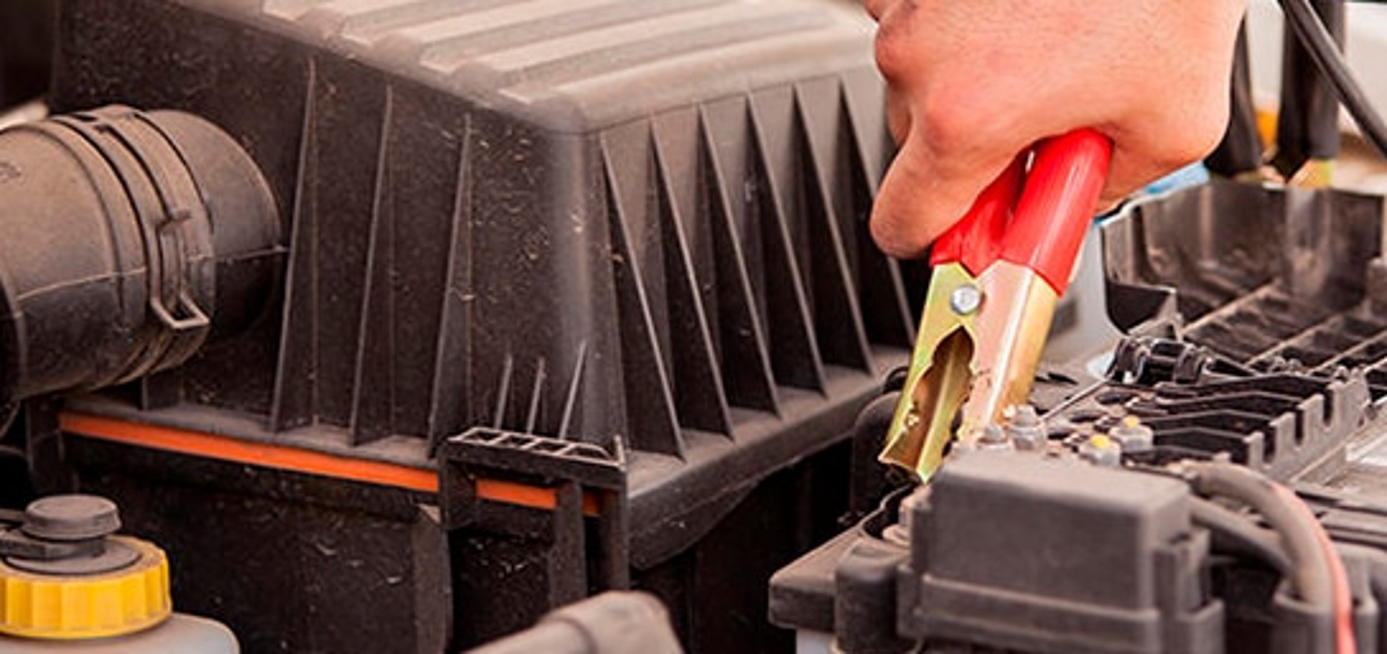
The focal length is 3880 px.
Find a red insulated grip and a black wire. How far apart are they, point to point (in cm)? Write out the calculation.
Red insulated grip: pixel (1057, 204), depth ≈ 113.0 cm
Black wire: pixel (1278, 517), depth ≈ 96.4 cm
Difference across the image ≈ 9.2 cm
Depth difference = 113.0 - 96.4 = 16.6 cm
Distance = √(difference across the image² + depth difference²) = √(9.2² + 16.6²) = 19.0 cm
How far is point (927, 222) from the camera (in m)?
1.136
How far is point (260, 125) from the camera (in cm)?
120.2
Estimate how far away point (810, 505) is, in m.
1.266
